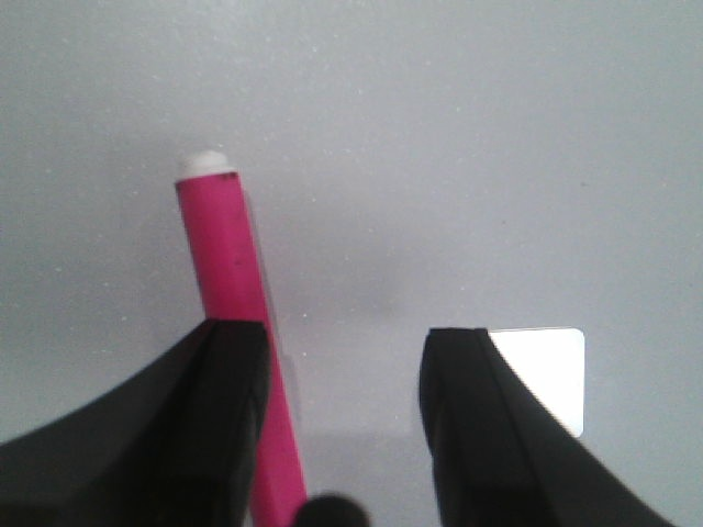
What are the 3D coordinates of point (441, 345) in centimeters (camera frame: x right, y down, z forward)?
(1.7, 2.1, 10.6)

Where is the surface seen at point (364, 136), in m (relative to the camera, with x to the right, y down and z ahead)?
(0.003, -0.028, 0.147)

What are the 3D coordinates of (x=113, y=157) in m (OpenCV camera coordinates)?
(-0.062, -0.021, 0.142)

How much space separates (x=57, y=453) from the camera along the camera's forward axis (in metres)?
0.067

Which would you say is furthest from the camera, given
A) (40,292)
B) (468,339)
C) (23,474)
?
(40,292)

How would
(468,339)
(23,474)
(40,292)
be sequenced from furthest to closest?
1. (40,292)
2. (468,339)
3. (23,474)

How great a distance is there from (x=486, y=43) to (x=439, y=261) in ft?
0.200

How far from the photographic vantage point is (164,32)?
0.463 feet

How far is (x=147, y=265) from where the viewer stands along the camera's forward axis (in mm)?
144

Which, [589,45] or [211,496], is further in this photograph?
[589,45]

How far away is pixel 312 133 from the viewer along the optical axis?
0.477 feet

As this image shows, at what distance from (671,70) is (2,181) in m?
0.183

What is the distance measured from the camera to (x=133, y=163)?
142mm

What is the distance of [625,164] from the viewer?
153mm

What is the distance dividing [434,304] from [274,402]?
0.167 ft

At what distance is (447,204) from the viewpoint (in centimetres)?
15.0

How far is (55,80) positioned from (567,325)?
0.503ft

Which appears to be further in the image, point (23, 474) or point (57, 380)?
point (57, 380)

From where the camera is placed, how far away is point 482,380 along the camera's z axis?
94mm

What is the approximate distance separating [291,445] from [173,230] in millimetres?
64

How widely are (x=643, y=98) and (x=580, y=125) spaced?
0.77 inches

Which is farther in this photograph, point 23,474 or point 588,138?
point 588,138

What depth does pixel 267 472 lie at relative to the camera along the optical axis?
0.442ft
